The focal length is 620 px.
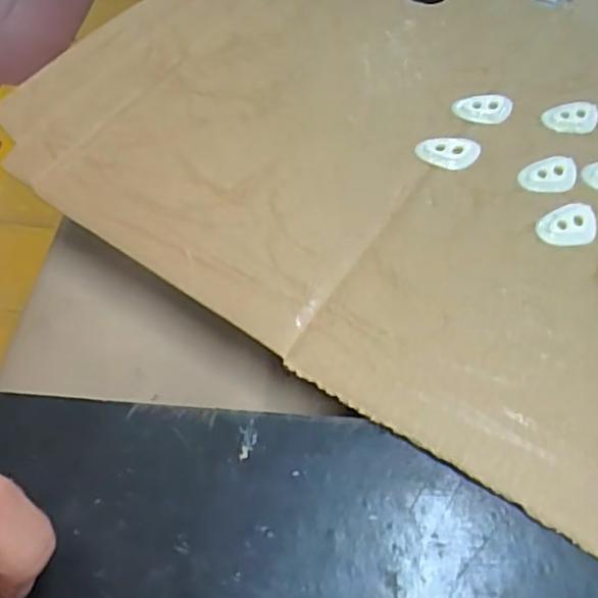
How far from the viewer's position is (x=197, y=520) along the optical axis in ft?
0.58

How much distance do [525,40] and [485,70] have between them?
3.7 cm

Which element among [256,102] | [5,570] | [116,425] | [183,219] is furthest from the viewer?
[256,102]

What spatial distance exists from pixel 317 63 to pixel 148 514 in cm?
19.9

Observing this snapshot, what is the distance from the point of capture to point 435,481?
0.604 ft

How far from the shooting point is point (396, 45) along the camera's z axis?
0.928 feet

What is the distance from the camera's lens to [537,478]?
7.22 inches

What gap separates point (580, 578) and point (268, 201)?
156 millimetres

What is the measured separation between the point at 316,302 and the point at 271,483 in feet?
0.21

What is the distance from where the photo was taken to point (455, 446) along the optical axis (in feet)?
0.62

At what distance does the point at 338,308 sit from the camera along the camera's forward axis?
213 millimetres

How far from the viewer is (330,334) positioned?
0.21 m

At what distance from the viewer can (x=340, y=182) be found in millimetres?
240

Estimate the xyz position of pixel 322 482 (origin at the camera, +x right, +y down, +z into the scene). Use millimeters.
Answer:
(7, 55, 185)

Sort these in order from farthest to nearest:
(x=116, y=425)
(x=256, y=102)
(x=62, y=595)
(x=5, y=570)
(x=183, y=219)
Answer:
1. (x=256, y=102)
2. (x=183, y=219)
3. (x=116, y=425)
4. (x=62, y=595)
5. (x=5, y=570)

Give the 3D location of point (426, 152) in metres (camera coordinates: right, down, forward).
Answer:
(0.052, -0.059, 0.251)

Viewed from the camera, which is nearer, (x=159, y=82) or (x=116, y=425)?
(x=116, y=425)

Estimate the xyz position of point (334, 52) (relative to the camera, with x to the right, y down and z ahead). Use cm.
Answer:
(1.6, -11.2, 28.1)

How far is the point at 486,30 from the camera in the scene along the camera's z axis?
0.998 ft

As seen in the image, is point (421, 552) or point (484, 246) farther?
point (484, 246)

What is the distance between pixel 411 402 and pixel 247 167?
0.11 meters

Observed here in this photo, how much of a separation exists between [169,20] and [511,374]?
217 millimetres

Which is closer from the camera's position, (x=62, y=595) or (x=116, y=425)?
(x=62, y=595)
